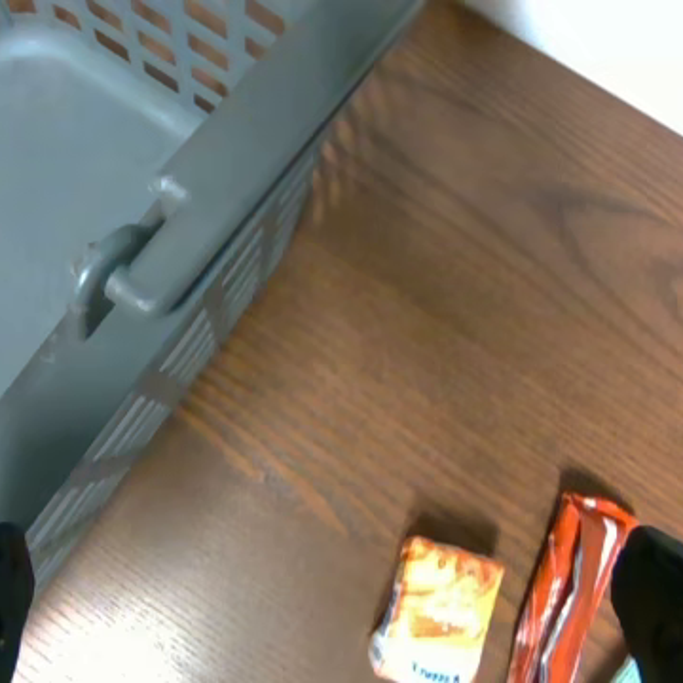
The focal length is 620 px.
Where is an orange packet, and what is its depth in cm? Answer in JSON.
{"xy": [429, 638], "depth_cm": 32.1}
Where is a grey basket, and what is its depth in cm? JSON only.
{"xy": [6, 196], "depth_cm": 33.8}
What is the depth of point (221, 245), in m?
0.15
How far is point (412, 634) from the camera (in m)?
0.32
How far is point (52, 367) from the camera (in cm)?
14.5
